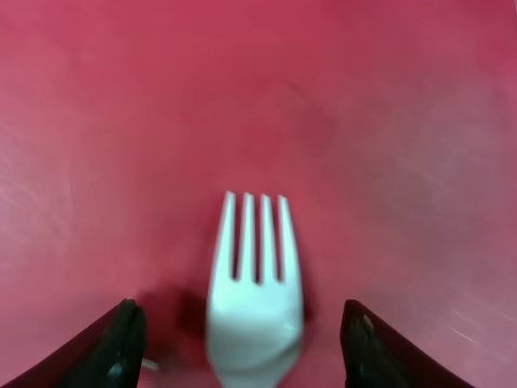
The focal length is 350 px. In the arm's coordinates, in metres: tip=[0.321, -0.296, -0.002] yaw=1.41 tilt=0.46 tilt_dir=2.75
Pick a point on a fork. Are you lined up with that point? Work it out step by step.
Fork: pixel (253, 308)
Spot straight below the gripper: (239, 318)
Gap right in the image: about 0.003 m
Gap up in the image: about 0.004 m
Image right, in the arm's axes = (cos(yaw), sin(yaw)) = (cos(1.41), sin(1.41)) = (0.160, 0.987)
Image up, in the arm's axes = (-sin(yaw), cos(yaw)) = (-0.987, 0.160)
Move = gap right * image right + gap up * image up = 0.003 * (0.160, 0.987) + 0.004 * (-0.987, 0.160) = (-0.003, 0.004) m
Target = tip + move = (0.321, -0.296) + (-0.003, 0.004) = (0.318, -0.292) m
Distance to move = sqrt((-0.003)^2 + 0.004^2) = 0.005 m
Lined up (within 0.02 m)? 0.005 < 0.02, so yes
